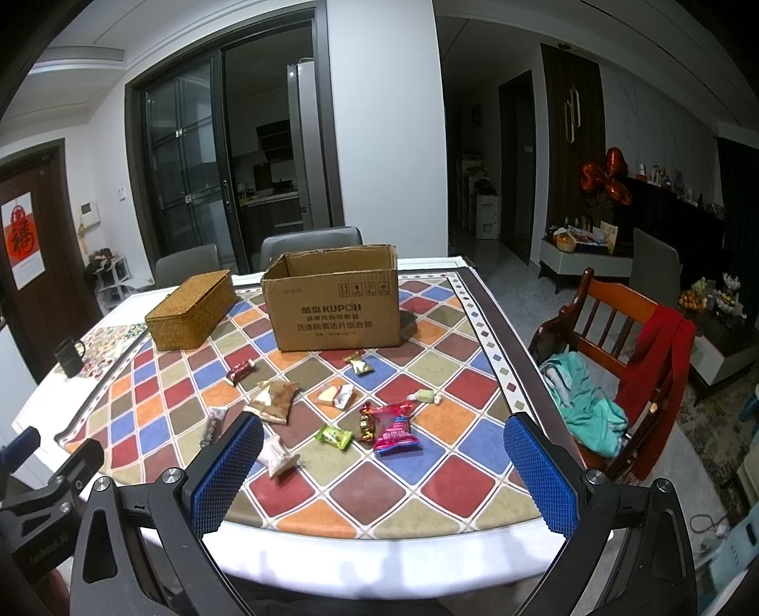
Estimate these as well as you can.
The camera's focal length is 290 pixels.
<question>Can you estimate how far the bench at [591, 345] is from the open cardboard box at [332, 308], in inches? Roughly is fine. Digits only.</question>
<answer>26</answer>
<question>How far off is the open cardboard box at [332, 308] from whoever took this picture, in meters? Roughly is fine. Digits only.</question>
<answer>0.49</answer>
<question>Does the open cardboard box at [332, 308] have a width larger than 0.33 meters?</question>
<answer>no</answer>
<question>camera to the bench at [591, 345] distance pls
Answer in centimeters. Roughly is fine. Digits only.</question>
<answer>64</answer>
